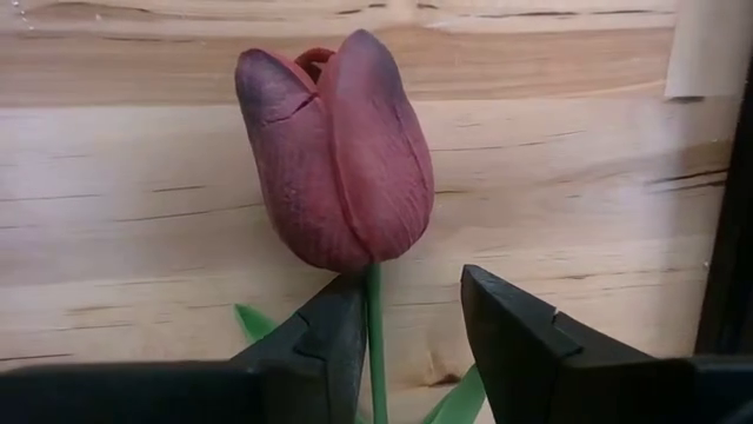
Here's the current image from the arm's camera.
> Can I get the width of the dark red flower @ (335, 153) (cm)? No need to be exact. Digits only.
3
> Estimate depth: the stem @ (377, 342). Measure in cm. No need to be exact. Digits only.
11
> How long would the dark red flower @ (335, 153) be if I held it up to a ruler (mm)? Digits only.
52
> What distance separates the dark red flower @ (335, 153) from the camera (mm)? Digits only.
74
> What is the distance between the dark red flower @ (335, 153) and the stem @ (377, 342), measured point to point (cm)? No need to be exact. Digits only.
6
